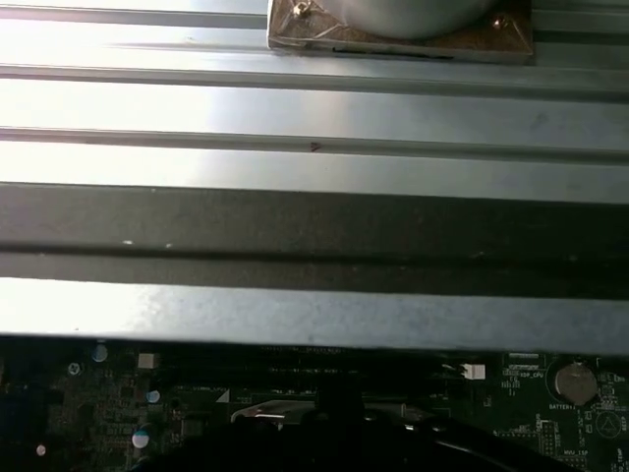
- Say which is nearer to the lens: the surface at (527, 379) or the surface at (270, 89).
- The surface at (527, 379).
- Does the gap between the lens and the surface at (241, 121) exceed 18 centimetres?
- Yep.
- Between the surface at (106, 163) and the surface at (386, 403), which is nearer the lens?
- The surface at (386, 403).
- Please tell me the depth of the surface at (467, 145) as seen from the camera.
- 23.3 centimetres.
- what's the real distance the surface at (615, 128) to the surface at (467, 145)
- 9.4 centimetres.
- Estimate the camera's range to the surface at (615, 128).
- 23.6 centimetres.
